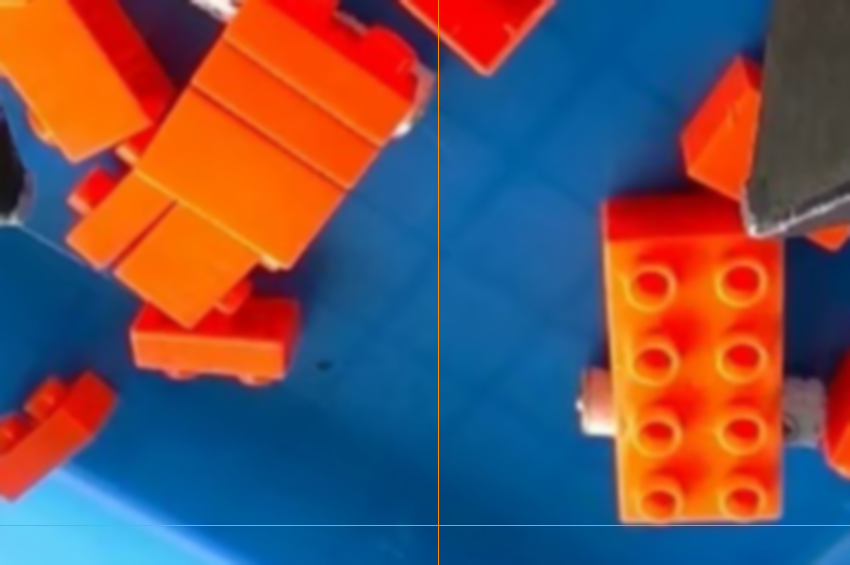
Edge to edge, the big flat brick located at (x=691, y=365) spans 2.9 centimeters.
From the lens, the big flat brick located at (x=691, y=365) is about 20.2 centimeters away.
